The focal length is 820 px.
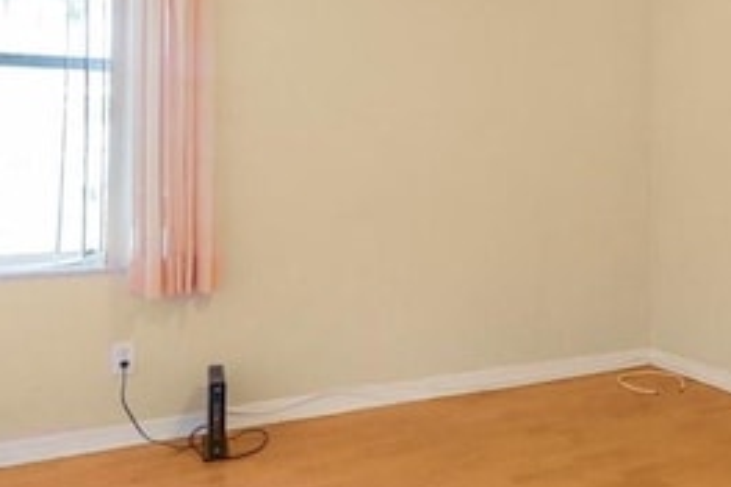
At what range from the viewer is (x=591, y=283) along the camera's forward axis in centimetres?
425

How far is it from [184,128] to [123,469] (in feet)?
4.12

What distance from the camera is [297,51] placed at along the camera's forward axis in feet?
12.0

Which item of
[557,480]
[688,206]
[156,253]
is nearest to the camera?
[557,480]

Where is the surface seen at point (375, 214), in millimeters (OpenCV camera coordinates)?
(67, -138, 3854)

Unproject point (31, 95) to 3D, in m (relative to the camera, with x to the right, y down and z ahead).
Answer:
(-1.17, -0.56, 3.39)

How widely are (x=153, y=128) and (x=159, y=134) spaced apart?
0.09ft

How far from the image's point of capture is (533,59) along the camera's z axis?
13.3 feet

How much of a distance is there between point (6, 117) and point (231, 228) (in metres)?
0.88

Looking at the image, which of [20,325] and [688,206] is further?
[688,206]

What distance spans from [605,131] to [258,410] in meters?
2.16

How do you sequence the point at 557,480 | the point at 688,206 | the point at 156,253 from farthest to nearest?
1. the point at 688,206
2. the point at 156,253
3. the point at 557,480

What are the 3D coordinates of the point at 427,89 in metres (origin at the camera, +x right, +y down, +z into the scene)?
(0.30, -0.72, 3.87)

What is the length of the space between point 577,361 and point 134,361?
206 cm

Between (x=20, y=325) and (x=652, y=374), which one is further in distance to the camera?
(x=652, y=374)

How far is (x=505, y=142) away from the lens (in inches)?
159

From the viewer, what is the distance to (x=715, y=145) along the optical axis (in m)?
3.84

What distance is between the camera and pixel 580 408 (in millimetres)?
3684

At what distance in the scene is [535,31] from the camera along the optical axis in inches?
159

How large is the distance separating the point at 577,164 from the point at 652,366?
1174 millimetres

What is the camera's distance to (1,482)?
3304mm

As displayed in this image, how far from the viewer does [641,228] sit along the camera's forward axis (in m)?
4.33
